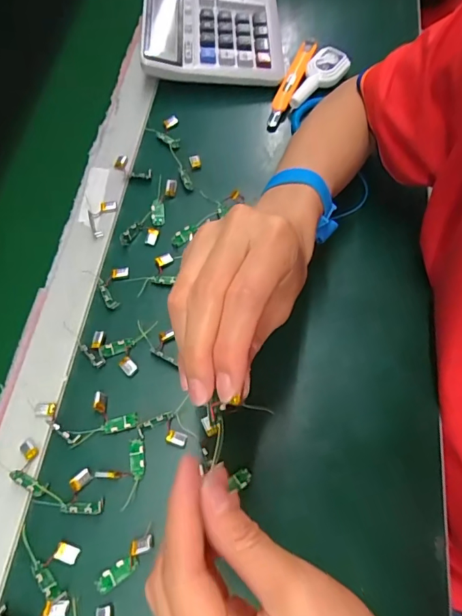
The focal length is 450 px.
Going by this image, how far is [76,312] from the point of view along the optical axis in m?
0.39

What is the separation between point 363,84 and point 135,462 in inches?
13.93

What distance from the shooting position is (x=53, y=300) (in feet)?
1.29

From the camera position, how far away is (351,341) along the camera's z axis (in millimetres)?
379

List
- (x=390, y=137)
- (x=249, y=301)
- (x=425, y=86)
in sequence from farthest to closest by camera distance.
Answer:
(x=390, y=137), (x=425, y=86), (x=249, y=301)

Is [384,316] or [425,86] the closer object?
[425,86]

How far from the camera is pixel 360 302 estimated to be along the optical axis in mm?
387

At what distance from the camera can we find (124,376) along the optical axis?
36.6cm

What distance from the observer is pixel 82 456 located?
341mm

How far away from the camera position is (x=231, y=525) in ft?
0.61

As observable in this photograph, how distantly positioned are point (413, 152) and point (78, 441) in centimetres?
34.2

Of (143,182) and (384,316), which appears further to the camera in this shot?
(143,182)

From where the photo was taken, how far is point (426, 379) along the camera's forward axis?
0.37 m

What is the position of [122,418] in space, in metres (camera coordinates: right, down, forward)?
(-0.084, 0.086, 0.353)

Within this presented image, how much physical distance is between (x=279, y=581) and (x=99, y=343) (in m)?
0.25

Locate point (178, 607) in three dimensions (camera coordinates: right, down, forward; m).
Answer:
(-0.018, 0.105, 0.159)

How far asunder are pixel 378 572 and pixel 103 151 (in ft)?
1.45

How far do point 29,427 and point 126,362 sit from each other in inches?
3.40

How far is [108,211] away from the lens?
1.420ft

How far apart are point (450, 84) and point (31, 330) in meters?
0.37

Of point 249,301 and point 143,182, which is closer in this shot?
point 249,301

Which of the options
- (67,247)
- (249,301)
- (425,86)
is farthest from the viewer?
(67,247)

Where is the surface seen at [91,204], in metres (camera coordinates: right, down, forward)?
(-0.137, -0.102, 0.443)
